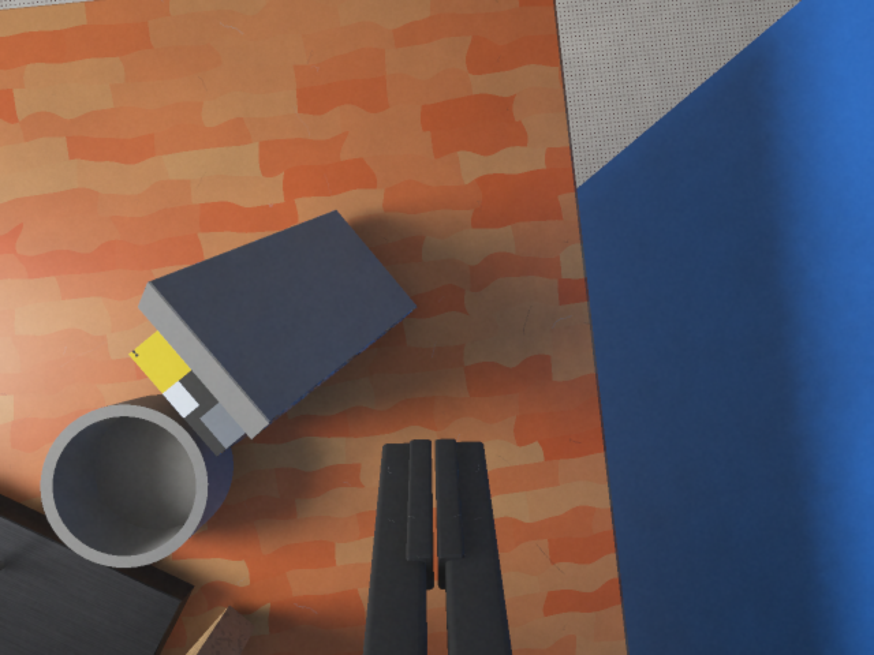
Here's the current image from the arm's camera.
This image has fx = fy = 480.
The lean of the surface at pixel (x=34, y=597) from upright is 90°.
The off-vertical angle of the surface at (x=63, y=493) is 0°.
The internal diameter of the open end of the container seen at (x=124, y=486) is 59 mm.
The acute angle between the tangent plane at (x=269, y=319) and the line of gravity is 41°.
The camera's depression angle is 88°.
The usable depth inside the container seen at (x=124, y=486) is 25 mm.
